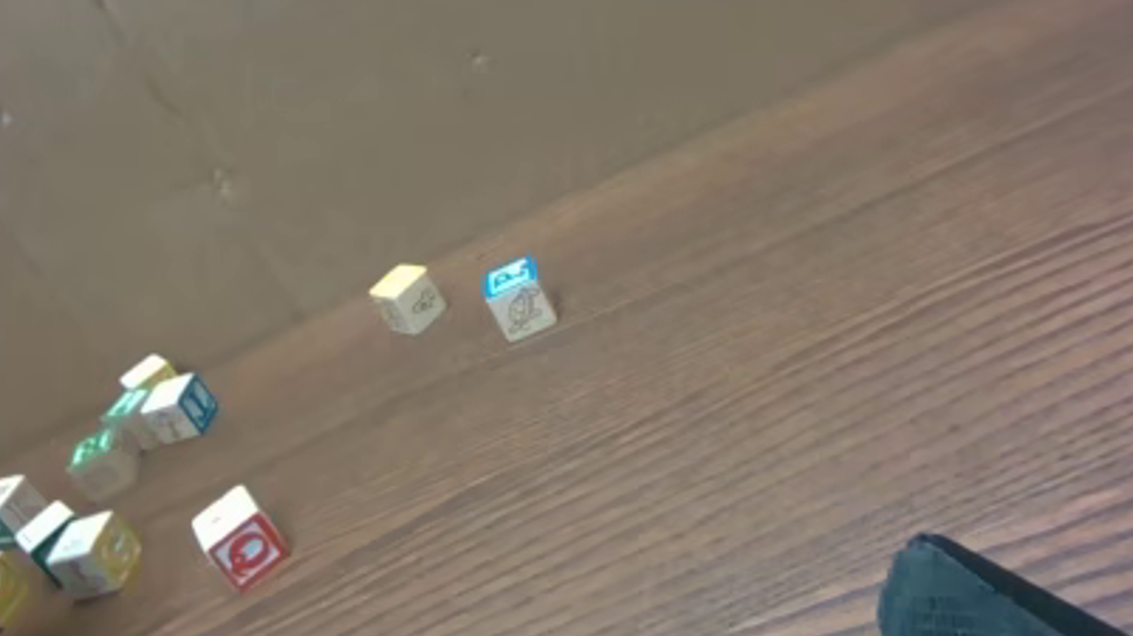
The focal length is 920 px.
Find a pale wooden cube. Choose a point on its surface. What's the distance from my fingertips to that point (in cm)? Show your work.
Where the fingertips would meet: at (448, 578), depth ~ 9.5 cm
Pale wooden cube: at (97, 552), depth ~ 46.8 cm
Ahead = object depth - fingertip depth = 46.8 - 9.5 = 37.3 cm
Right of the fingertips ~ -18.0 cm
Down from the fingertips ~ 12.4 cm
Total distance = sqrt(ahead**2 + right**2 + down**2) = sqrt(37.3**2 + (-18.0)**2 + 12.4**2) = 43.2 cm
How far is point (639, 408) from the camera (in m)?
0.41
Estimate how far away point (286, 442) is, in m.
0.52
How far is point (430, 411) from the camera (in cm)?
48.2
